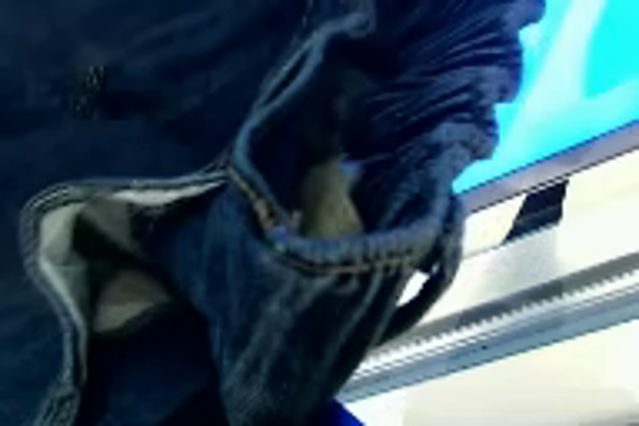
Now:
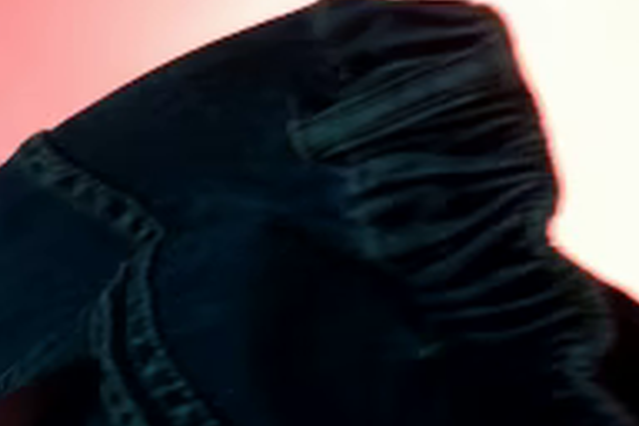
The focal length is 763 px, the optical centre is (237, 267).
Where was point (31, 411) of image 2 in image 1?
on the gripper
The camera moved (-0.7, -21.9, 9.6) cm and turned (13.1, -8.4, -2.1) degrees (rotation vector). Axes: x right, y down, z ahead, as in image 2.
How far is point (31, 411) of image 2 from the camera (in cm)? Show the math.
Same point in image 1: it moves with the camera, so can't triangulate
Depth by eye ≈ 12.5 cm
